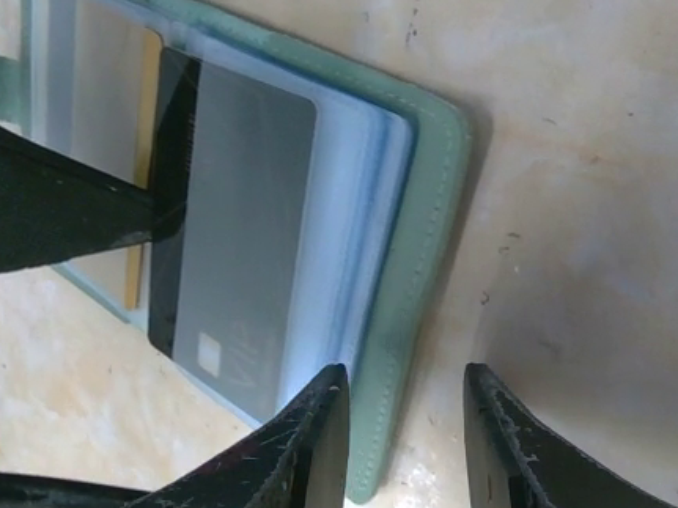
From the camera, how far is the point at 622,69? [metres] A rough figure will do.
about 0.11 metres

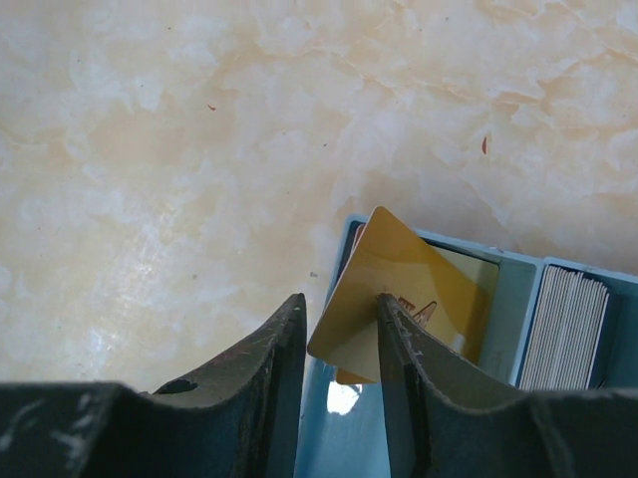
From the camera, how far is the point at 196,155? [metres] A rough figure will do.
about 0.24 metres

